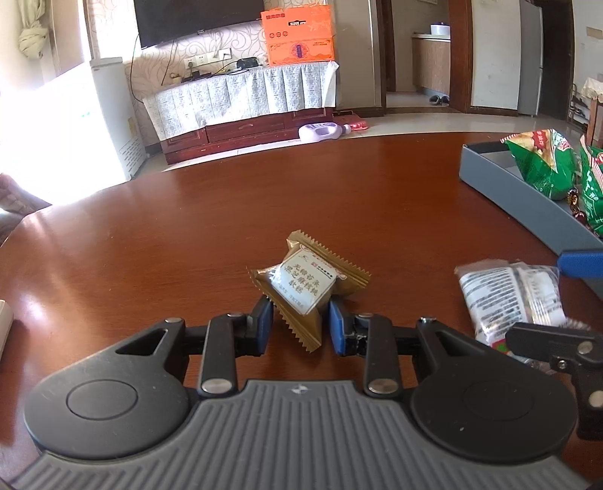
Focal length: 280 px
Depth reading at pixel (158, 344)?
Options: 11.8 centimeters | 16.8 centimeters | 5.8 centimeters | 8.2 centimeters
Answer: 8.2 centimeters
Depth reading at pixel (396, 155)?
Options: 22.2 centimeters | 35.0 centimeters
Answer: 35.0 centimeters
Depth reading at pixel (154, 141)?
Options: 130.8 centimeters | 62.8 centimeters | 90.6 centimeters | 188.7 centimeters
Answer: 188.7 centimeters
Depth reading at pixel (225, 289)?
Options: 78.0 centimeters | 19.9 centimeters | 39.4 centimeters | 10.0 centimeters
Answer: 19.9 centimeters
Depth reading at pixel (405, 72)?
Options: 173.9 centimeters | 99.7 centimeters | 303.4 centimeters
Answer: 303.4 centimeters
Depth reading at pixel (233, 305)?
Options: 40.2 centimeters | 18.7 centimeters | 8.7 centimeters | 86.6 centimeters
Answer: 18.7 centimeters
